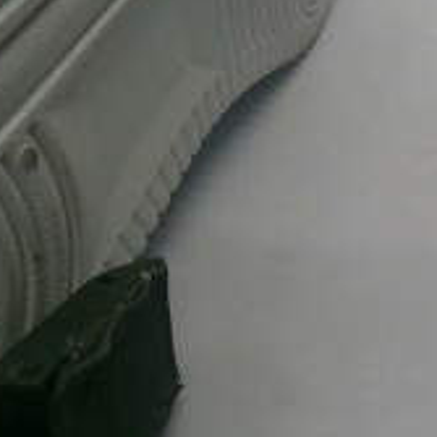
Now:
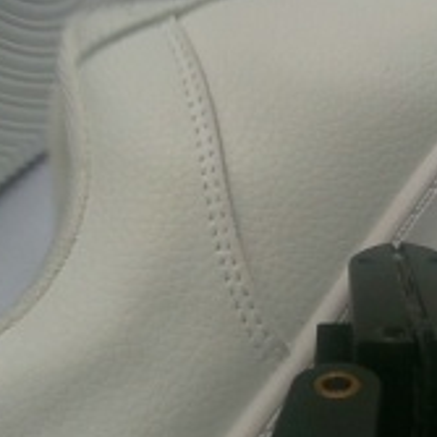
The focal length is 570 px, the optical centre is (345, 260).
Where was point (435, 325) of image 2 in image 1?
on the gripper
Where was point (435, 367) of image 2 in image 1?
moved
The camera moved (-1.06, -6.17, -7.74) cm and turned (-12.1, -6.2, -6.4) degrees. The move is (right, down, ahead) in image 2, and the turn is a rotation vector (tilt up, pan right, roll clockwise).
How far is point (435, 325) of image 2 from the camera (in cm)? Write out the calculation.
Match in image 1: it moves with the camera, so can't triangulate
Depth by eye: about 8.4 cm
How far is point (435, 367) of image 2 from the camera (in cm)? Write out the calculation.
Match in image 1: it moved, so can't triangulate
Depth by eye: about 8.0 cm
